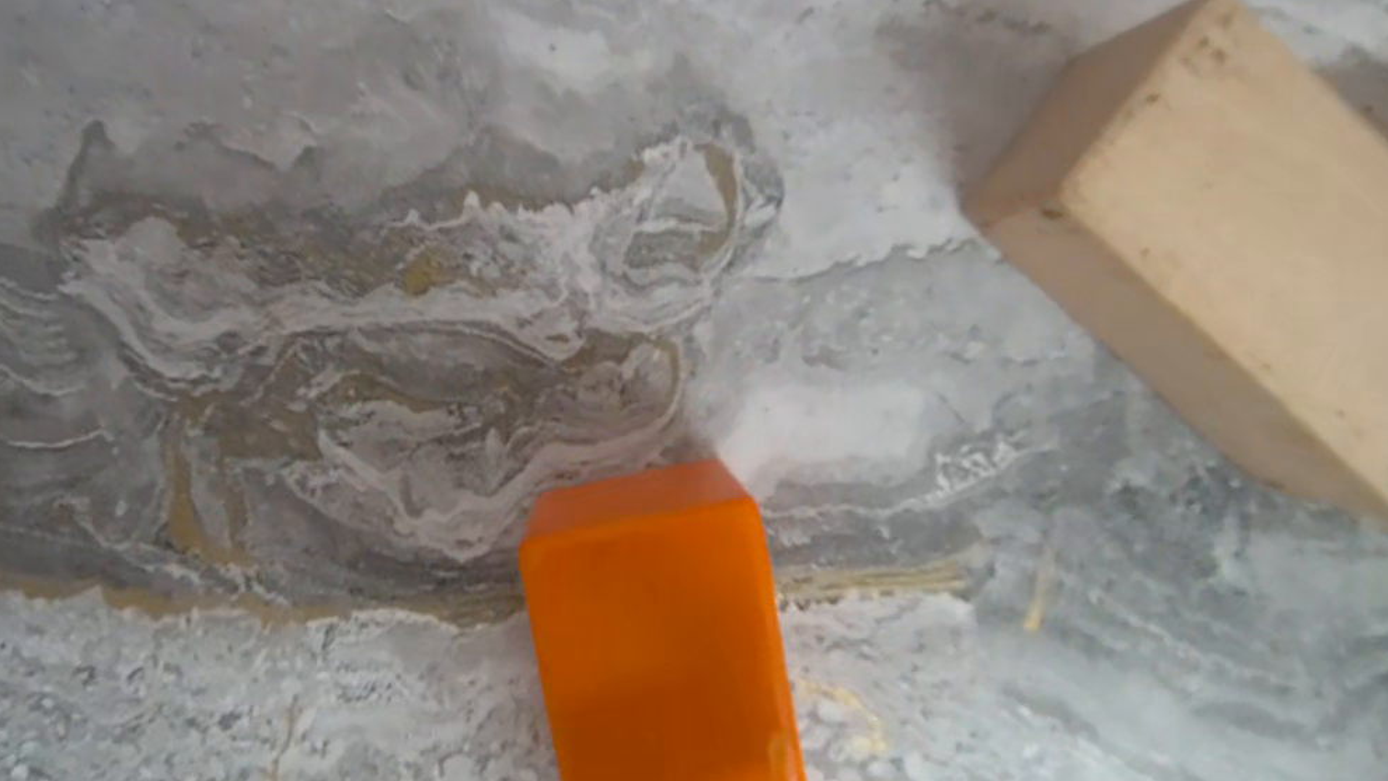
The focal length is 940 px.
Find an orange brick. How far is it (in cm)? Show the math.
Pixel: (642, 560)
Opposite edges: (559, 769), (793, 725)
Span in pixels = √((793 − 559)² + (769 − 725)²) = 238 px
True span ≈ 2.8 cm
Depth = focal length × true span ÷ span in pixels = 940 × 2.8 ÷ 238 = 11.1 cm
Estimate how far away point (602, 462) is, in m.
0.137
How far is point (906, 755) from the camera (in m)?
0.139
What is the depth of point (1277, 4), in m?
0.133
